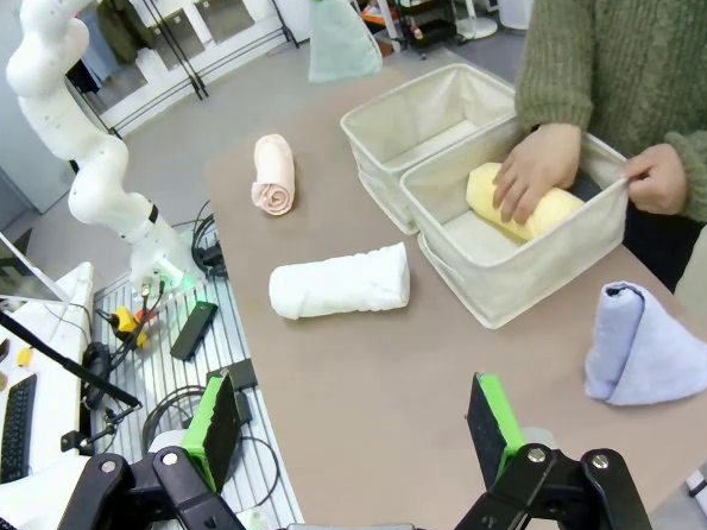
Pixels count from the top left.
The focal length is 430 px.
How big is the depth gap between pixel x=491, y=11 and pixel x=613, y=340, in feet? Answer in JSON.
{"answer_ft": 8.7}
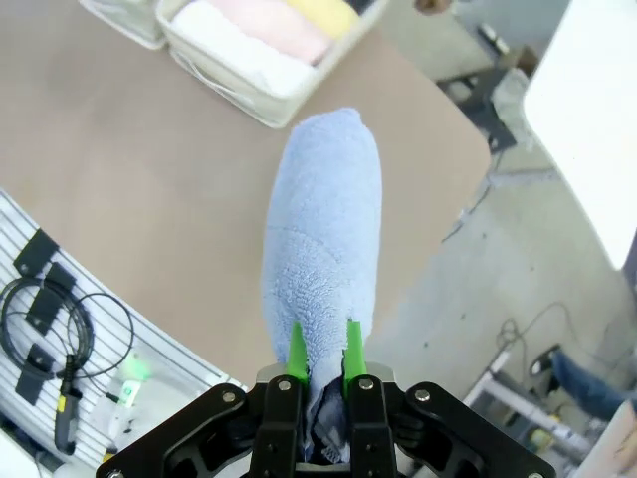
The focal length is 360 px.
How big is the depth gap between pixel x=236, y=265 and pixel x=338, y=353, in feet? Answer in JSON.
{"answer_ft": 1.3}
